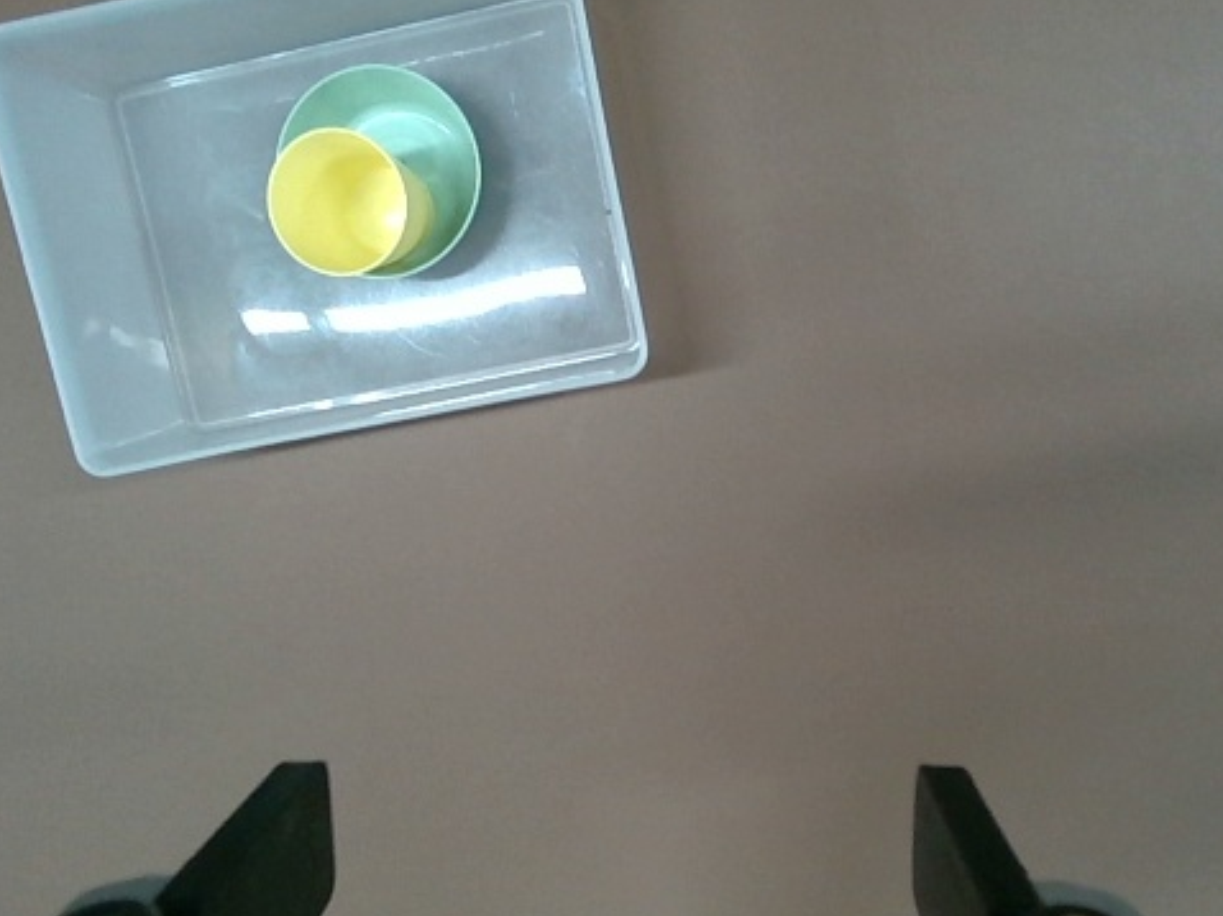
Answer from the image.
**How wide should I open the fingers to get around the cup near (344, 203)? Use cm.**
Roughly 7.3 centimeters

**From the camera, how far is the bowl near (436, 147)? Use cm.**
Roughly 60.2 centimeters

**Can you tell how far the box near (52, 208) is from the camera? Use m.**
Roughly 0.545 meters

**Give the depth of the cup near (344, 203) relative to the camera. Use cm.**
Roughly 53.9 centimeters

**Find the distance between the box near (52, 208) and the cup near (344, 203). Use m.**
Roughly 0.165 meters

